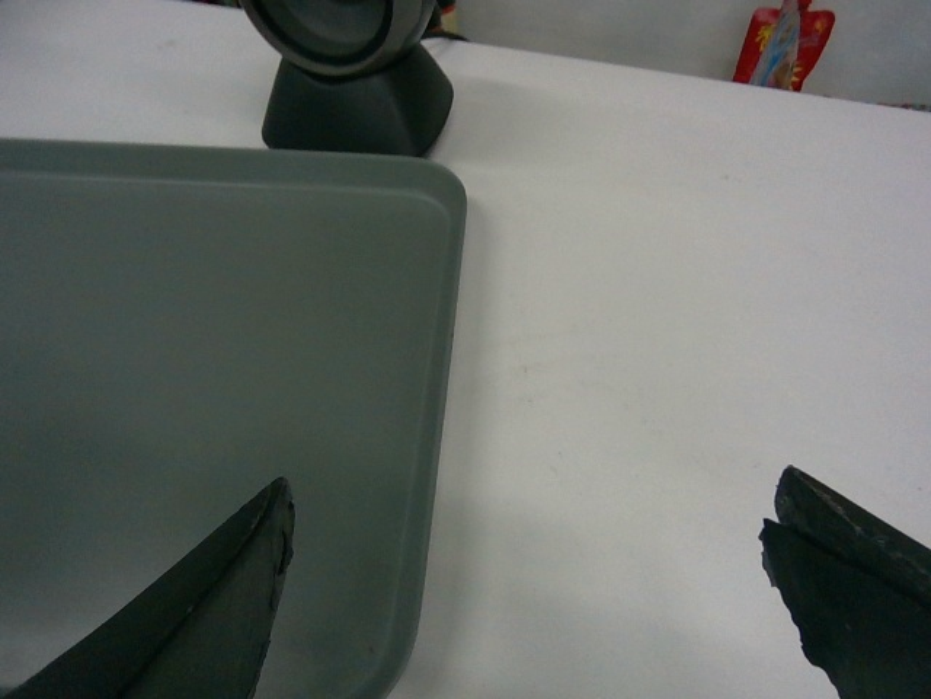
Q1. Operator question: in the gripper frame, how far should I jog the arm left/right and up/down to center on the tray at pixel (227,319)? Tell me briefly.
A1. You'd move 4.7 inches to the left and 1.6 inches down.

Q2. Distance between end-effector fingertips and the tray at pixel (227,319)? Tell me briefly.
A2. 7.6 inches in a straight line.

